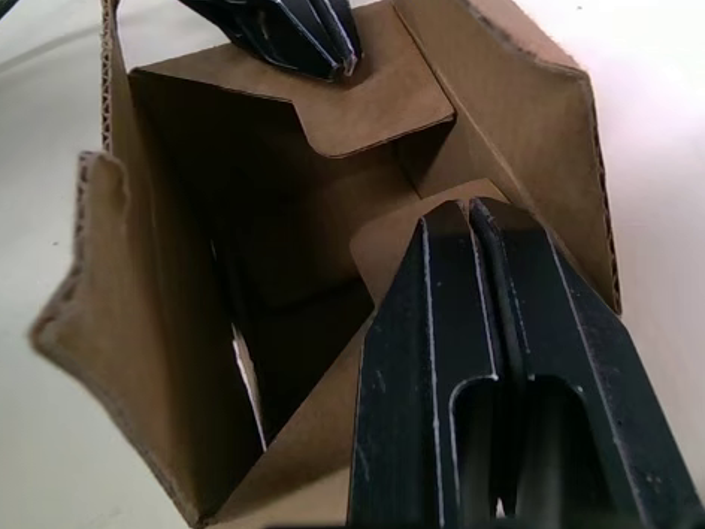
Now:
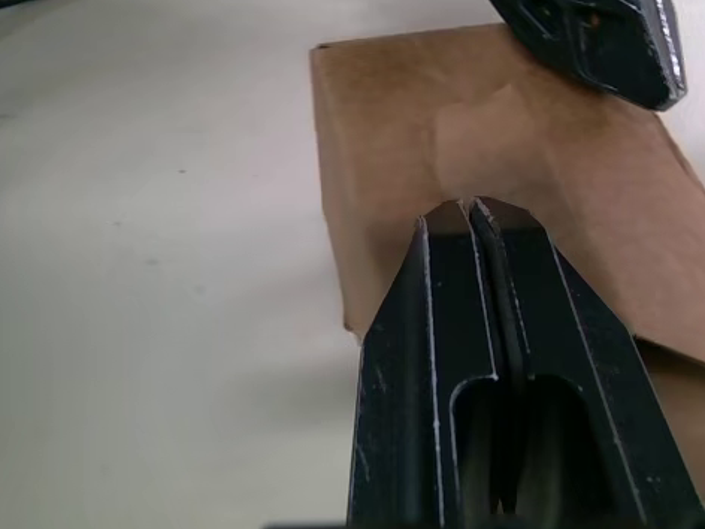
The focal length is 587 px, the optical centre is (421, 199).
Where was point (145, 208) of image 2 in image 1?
[20, 286]
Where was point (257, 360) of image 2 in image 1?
hidden
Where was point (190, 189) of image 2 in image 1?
[63, 259]
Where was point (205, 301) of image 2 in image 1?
hidden
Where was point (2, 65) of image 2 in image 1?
out of view
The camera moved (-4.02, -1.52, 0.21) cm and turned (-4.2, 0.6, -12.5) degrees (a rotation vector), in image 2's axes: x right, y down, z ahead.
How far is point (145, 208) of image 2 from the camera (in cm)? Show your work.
In image 1: (20, 286)
Lens distortion: small
Without the rotation = (20, 286) rotated by (4.2, -0.6, 12.5) degrees = (7, 154)
Parallax in x = 7 − 145 = -138 px
Pixels from centre = 7 − 421 = -414 px
Depth = (focal length × move right − pixels from centre × move ahead) / parallax = (587 × (-4.02) − (-414) × 0.21) / (-138) = (-2359.74 − (-86.94)) / (-138) = -2272.8 / (-138) = 16.5 cm
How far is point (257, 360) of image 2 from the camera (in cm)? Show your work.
In image 1: hidden, so can't triangulate
Depth by eye ≈ 14.0 cm
